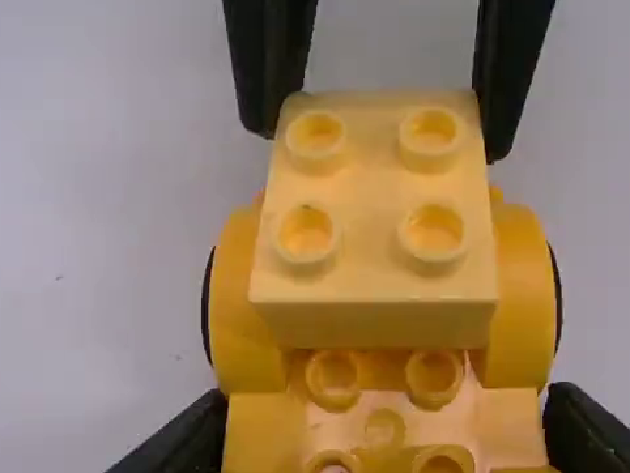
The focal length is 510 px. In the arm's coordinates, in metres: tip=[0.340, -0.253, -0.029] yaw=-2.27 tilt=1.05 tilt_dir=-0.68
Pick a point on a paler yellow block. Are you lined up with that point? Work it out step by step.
Paler yellow block: at (373, 194)
Spot straight below the gripper: (391, 414)
Error right in the picture ≈ -0.001 m
Error up in the picture ≈ 0.025 m
Picture right, in the arm's axes = (cos(yaw), sin(yaw)) = (cos(-2.27), sin(-2.27)) = (-0.644, -0.765)
Picture up, in the arm's axes = (-sin(yaw), cos(yaw)) = (0.765, -0.644)
Move = error right × picture right + error up × picture up = -0.001 × (-0.644, -0.765) + 0.025 × (0.765, -0.644) = (0.020, -0.015) m
New position = tip + move = (0.340, -0.253) + (0.020, -0.015) = (0.360, -0.268) m
Distance to move = √(0.020² + (-0.015)²) = 0.025 m
Lined up (within 0.02 m)? 0.025 ≥ 0.02, so no
